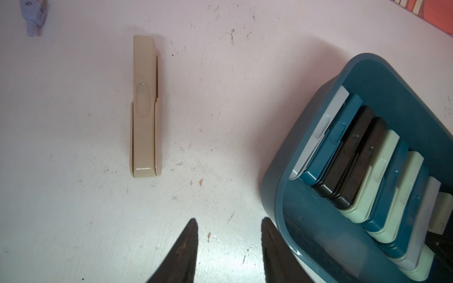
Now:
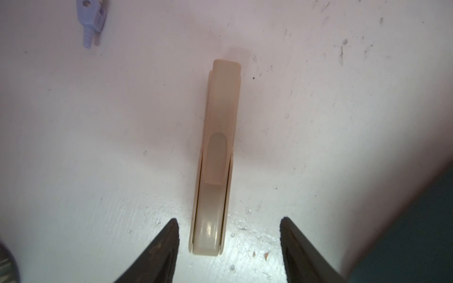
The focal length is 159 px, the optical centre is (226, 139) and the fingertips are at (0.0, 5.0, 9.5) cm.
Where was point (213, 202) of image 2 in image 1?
[144, 131]
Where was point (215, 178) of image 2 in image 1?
[144, 113]
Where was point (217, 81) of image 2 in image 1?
[137, 49]
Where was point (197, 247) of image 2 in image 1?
[136, 169]
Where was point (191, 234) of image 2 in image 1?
[130, 160]
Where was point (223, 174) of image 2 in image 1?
[150, 109]
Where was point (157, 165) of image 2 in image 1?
[101, 123]
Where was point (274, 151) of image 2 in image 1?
[195, 104]
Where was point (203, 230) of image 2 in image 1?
[139, 155]
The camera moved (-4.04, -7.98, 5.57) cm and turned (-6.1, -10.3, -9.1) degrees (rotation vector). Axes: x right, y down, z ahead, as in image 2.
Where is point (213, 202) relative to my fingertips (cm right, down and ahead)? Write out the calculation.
Match in image 1: (144, 131)
Lens distortion: small
Without the rotation = (144, 131) rotated by (6.1, 10.3, 9.1) degrees = (180, 105)
Disparity in y = 105 - 202 = -97 px
Pixels from centre = 105 - 139 = -34 px
Depth = (focal length · move down - pixels from centre · move ahead) / disparity = (159 · (-7.98) - (-34) · 5.57) / (-97) = (-1268.82 - (-189.38)) / (-97) = -1079.44 / (-97) = 11.1 cm
Right of the camera ≈ -0.9 cm
Down from the camera ≈ 4.1 cm
From the fingertips = (right, down, depth) - fingertips = (-0.9, 4.1, 11.1) - (0.0, 5.0, 9.5) = (-0.9, -0.9, 1.6) cm
Is that point where the fingertips would close? no
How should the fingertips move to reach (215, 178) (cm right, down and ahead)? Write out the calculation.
Match in image 1: (144, 113)
Lens distortion: small
Without the rotation = (144, 113) rotated by (6.1, 10.3, 9.1) degrees = (182, 88)
Disparity in y = 88 - 178 = -90 px
Pixels from centre = 88 - 139 = -51 px
Depth = (focal length · move down - pixels from centre · move ahead) / disparity = (159 · (-7.98) - (-51) · 5.57) / (-90) = (-1268.82 - (-284.07)) / (-90) = -984.75 / (-90) = 10.9 cm
Right of the camera ≈ -0.8 cm
Down from the camera ≈ 2.5 cm
From the fingertips = (right, down, depth) - fingertips = (-0.8, 2.5, 10.9) - (0.0, 5.0, 9.5) = (-0.8, -2.5, 1.4) cm
Is that point where the fingertips would close? no
